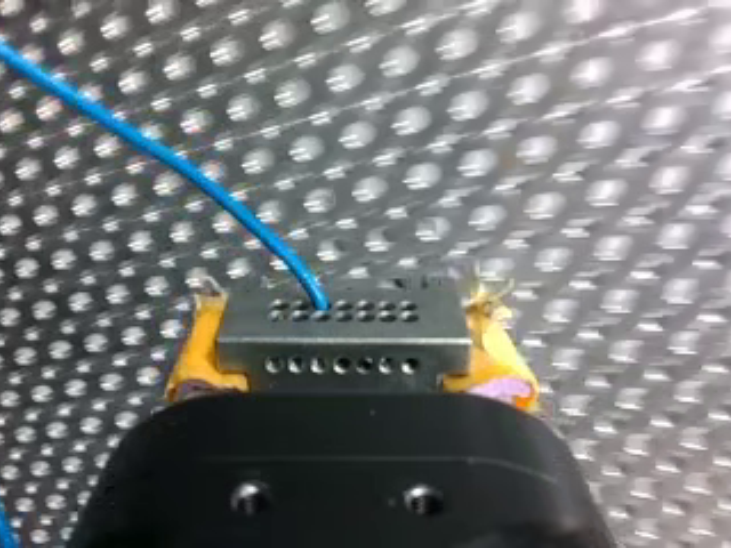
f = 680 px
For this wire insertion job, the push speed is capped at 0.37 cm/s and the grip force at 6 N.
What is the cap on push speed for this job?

0.37 cm/s

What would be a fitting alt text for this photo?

A blue wire runs to a grey block with rows of small holes, in front of a dimpled metal surface.

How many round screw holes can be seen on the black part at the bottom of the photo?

Two

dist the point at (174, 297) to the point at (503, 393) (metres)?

Approximately 0.201 m.

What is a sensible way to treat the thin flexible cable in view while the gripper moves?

Gently, without yanking or kinking it

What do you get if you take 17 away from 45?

Taking 17 away from 45 leaves 28.

